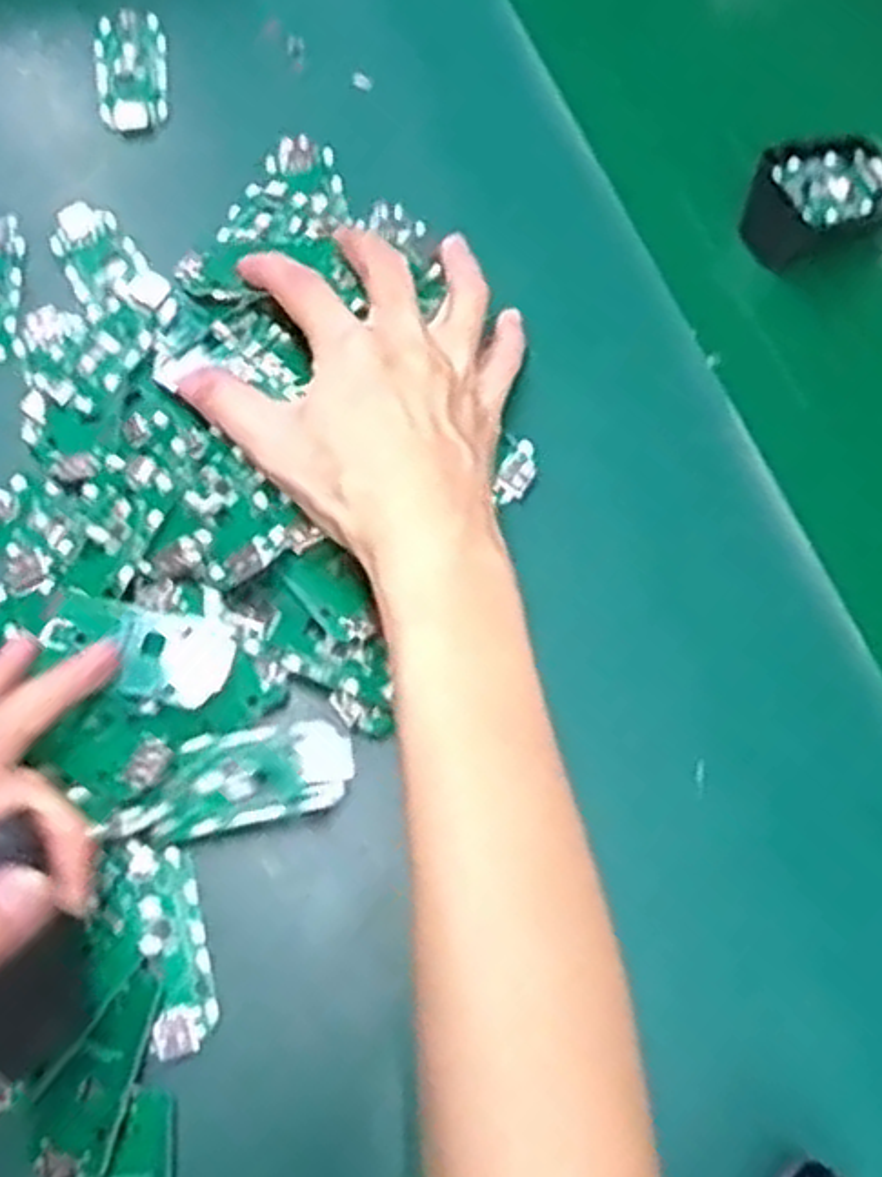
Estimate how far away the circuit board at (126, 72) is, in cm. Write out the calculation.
Endpoints: (127, 7), (132, 137)
Real size ≈ 5.8 cm
Size in pixels = √((132 - 127)² + (137 - 7)²) = 130 px
Focal length ≈ 1180 px
Depth = focal length · real size / size in pixels = 1180 · 5.8 / 130 = 52.6 cm
